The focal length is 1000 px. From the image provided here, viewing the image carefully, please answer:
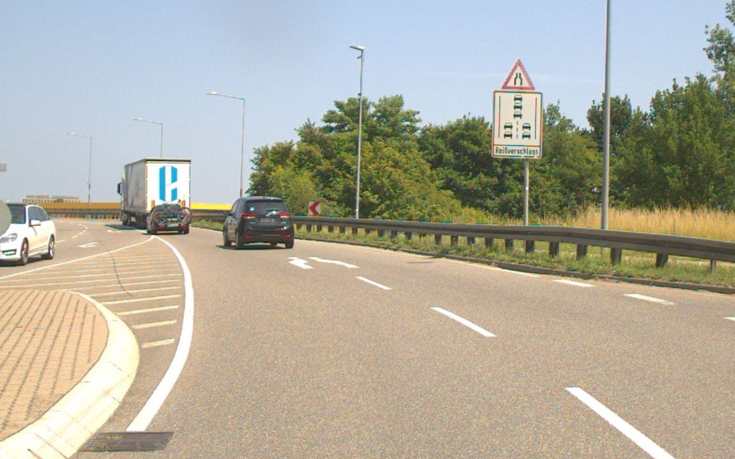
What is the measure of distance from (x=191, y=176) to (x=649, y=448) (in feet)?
179

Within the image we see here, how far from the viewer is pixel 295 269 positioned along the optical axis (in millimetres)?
21153

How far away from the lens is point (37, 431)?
238 inches

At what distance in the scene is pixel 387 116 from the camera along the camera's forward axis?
71809 mm

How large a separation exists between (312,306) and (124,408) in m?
6.57

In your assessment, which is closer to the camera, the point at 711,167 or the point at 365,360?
the point at 365,360

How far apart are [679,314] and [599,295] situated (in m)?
2.48

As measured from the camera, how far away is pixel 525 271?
63.6ft

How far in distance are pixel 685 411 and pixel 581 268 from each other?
37.0 feet

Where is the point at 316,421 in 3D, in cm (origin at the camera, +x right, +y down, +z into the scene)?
(-34, 124, 687)

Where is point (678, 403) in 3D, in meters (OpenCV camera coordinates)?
(2.26, 1.21, 7.18)

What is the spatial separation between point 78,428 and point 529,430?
2.87 metres

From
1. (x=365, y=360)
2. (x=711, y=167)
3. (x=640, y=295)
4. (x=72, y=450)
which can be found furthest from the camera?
(x=711, y=167)

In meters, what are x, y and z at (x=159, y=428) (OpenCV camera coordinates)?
(-1.40, 1.28, 6.94)

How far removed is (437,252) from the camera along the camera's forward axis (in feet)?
86.8

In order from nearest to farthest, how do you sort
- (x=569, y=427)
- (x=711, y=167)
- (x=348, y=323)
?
(x=569, y=427)
(x=348, y=323)
(x=711, y=167)

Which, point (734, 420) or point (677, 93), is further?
point (677, 93)

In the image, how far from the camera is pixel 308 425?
6761 mm

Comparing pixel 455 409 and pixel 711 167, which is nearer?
pixel 455 409

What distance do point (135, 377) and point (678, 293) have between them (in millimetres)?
8894

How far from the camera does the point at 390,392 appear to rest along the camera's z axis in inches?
312

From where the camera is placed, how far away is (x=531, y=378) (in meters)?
8.29

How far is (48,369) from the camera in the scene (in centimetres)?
814
